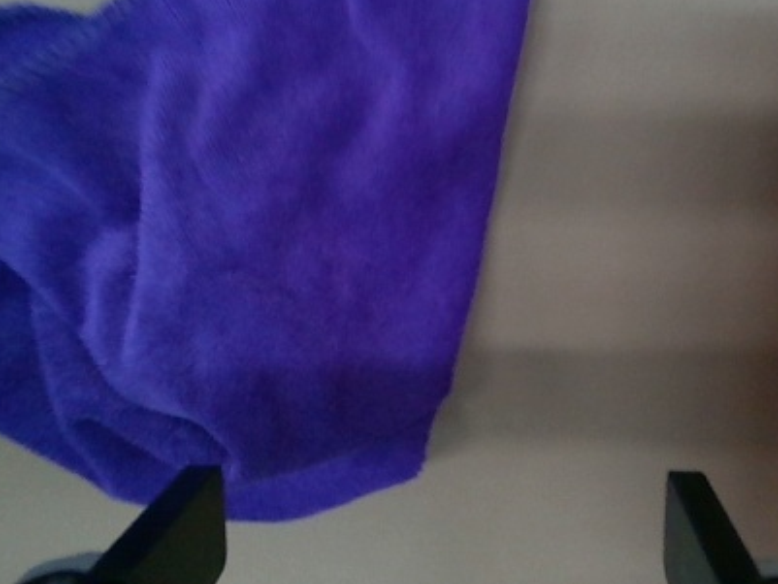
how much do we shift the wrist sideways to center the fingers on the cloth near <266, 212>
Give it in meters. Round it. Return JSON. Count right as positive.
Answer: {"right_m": -0.05}
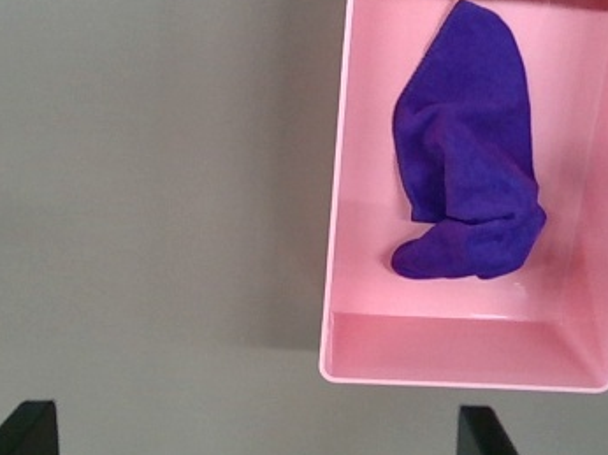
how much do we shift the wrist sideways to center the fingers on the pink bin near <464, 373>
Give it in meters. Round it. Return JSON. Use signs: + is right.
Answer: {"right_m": 0.14}
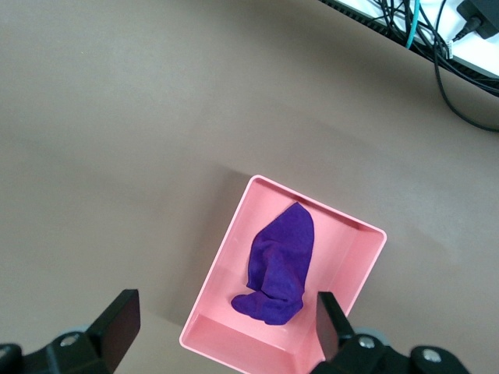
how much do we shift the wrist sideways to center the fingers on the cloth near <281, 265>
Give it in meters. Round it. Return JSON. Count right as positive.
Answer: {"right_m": 0.07}
